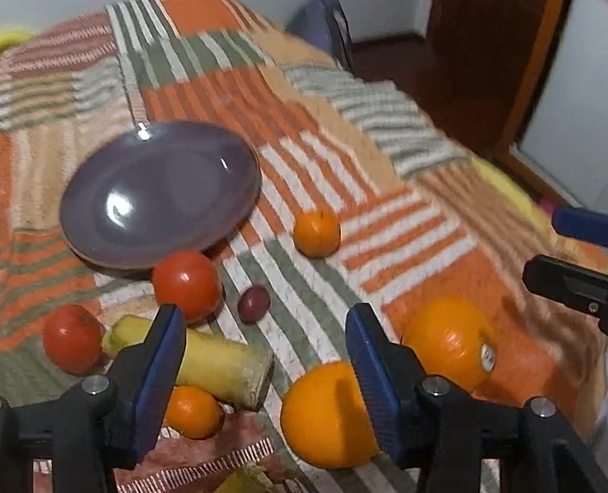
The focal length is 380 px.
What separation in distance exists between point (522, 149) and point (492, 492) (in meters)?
1.340

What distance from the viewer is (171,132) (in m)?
0.372

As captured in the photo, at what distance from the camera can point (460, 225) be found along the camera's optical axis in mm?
319

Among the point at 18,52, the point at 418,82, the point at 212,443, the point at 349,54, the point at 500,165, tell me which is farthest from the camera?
the point at 418,82

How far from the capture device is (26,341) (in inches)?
9.23

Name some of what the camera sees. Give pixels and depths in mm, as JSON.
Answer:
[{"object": "purple plate", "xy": [119, 214], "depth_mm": 316}, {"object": "dark grape", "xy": [252, 304], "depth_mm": 254}]

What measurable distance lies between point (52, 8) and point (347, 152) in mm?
1206

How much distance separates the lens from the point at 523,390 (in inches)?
9.26

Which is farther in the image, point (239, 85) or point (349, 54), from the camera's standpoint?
point (349, 54)

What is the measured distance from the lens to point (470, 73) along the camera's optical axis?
179.8cm

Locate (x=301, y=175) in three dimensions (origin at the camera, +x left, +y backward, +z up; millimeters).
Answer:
(2, -347, 66)

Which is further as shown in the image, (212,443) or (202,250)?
(202,250)

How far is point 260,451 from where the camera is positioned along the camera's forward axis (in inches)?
7.86

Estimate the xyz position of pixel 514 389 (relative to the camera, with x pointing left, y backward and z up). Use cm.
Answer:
(-15.9, -23.6, -10.9)

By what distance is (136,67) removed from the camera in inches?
17.72

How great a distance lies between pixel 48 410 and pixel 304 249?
0.780 ft

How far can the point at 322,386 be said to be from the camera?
193 millimetres

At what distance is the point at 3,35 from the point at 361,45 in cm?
171.7
